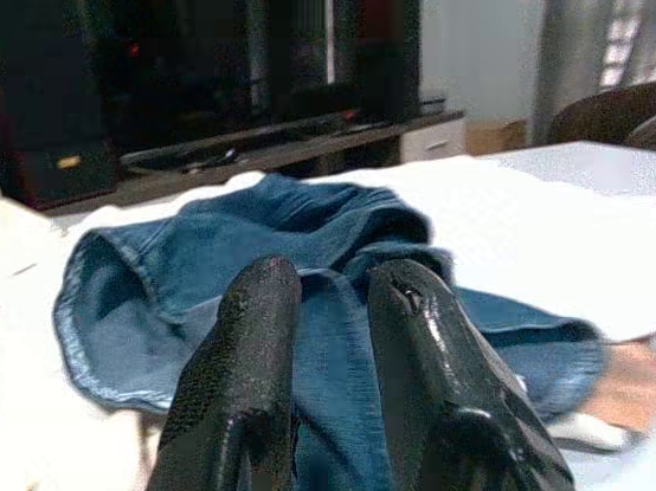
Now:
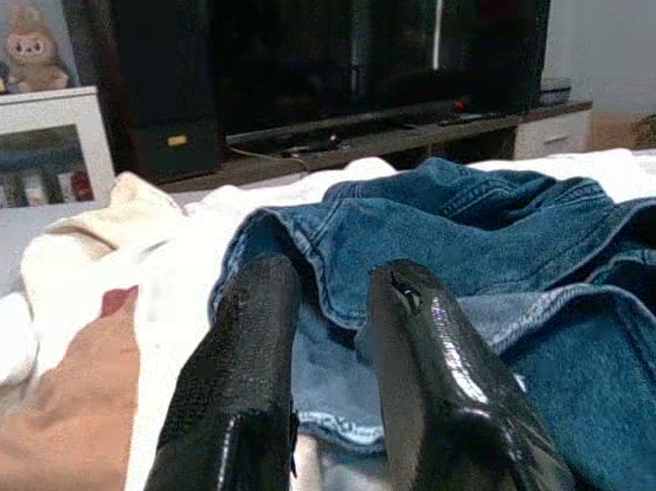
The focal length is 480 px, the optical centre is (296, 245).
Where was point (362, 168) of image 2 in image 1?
[240, 182]
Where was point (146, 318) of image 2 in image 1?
[4, 335]
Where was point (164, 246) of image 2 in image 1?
[32, 269]
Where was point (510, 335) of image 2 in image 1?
hidden
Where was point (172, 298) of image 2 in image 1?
[33, 315]
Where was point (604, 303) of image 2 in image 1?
moved
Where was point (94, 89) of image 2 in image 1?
out of view
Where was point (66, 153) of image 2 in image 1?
out of view
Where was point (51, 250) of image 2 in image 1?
out of view
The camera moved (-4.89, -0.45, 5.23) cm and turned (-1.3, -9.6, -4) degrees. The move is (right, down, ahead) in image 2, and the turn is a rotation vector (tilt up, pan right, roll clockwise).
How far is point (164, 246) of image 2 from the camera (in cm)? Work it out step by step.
Same point in image 1: (32, 269)
Lens distortion: small
Without the rotation = (32, 269) rotated by (1.3, 9.6, 4) degrees = (128, 242)
Shift in x = 128 - 164 = -36 px
Pixels from centre = 128 - 296 = -168 px
Depth = (focal length × move right - pixels from centre × move ahead) / shift = (480 × (-4.89) - (-168) × 5.23) / (-36) = (-2347.2 - (-878.64)) / (-36) = -1468.56 / (-36) = 40.8 cm
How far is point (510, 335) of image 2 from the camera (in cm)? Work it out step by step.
Same point in image 1: hidden, so can't triangulate
Estimated depth ≈ 13.4 cm
